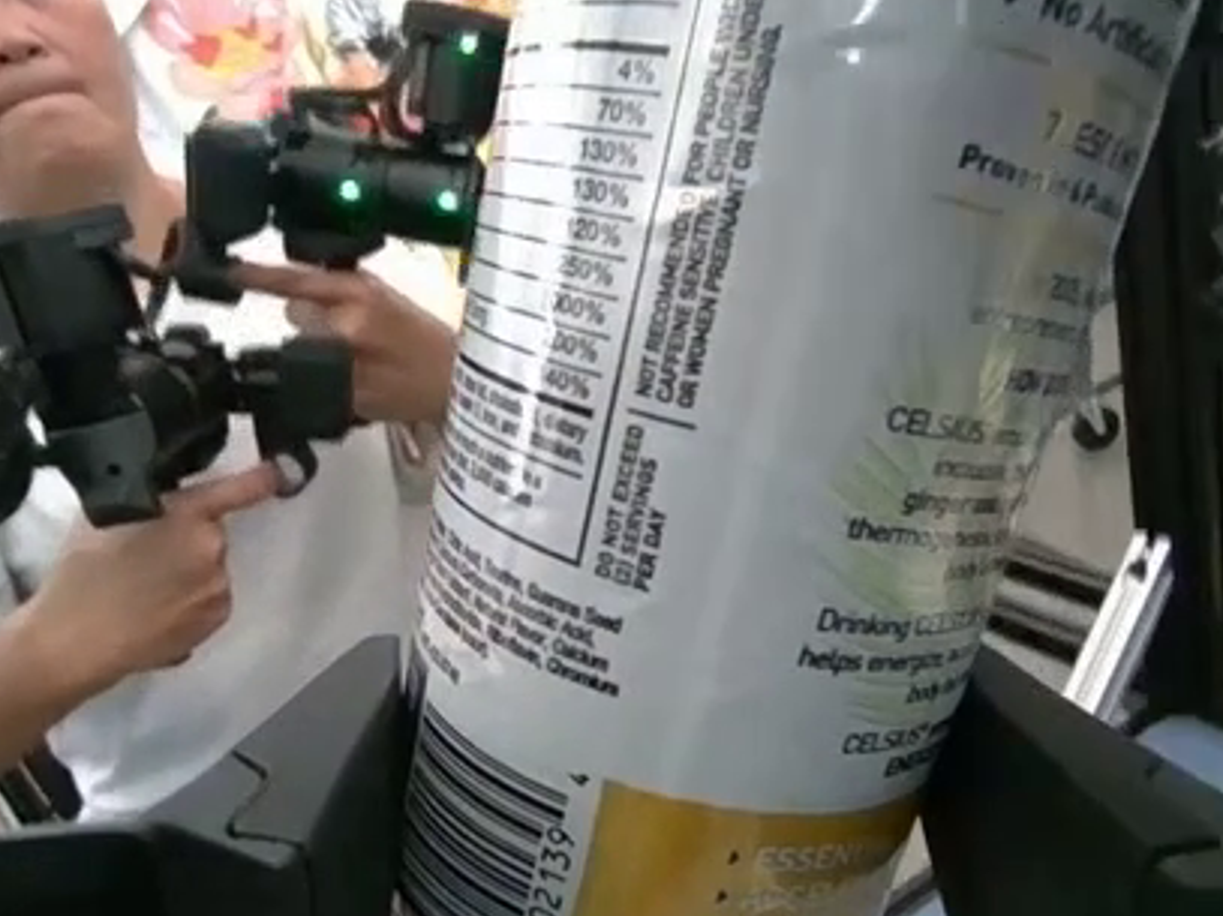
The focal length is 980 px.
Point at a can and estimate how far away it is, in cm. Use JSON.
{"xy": [806, 190], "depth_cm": 7.0}
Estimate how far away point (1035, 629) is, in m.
0.62
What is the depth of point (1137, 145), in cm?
7.7
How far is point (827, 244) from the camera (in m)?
0.07
